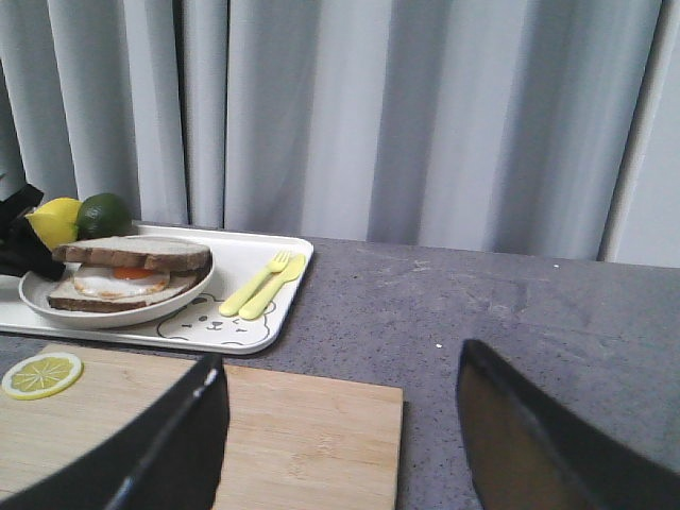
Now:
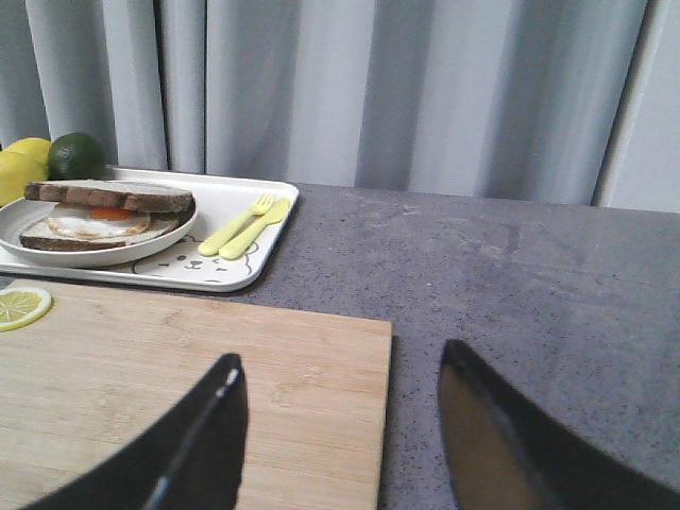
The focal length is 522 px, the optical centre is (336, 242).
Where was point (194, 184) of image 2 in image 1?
[213, 240]
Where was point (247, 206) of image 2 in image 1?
[264, 263]
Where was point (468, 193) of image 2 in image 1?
[476, 248]
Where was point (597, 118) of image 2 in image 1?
[601, 177]
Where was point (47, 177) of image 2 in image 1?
[75, 237]
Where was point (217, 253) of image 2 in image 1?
[237, 313]
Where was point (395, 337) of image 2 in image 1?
[406, 403]
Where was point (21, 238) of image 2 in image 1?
[49, 299]
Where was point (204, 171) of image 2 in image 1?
[223, 226]
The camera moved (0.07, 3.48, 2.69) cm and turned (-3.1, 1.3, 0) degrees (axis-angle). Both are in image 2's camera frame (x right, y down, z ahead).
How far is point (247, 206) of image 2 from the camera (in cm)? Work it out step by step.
In image 1: (264, 263)
Lens distortion: small
Corrected for the turn = (264, 263) rotated by (3.1, -1.3, 0) degrees = (252, 235)
Shift in y = 235 − 206 = 29 px
Pixels from centre = 235 − 242 = -7 px
Depth = (focal length × move down − pixels from centre × move ahead) ÷ shift = (522 × 3.48 − (-7) × 2.69) ÷ 29 = (1816.56 − (-18.83)) ÷ 29 = 1835.39 ÷ 29 = 63.3 cm
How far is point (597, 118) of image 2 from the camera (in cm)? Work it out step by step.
In image 1: (601, 177)
Lens distortion: small
Corrected for the turn = (601, 177) rotated by (3.1, -1.3, 0) degrees = (588, 149)
Shift in y = 149 − 118 = 31 px
Pixels from centre = 149 − 242 = -93 px
Depth = (focal length × move down − pixels from centre × move ahead) ÷ shift = (522 × 3.48 − (-93) × 2.69) ÷ 31 = (1816.56 − (-250.17)) ÷ 31 = 2066.73 ÷ 31 = 66.7 cm
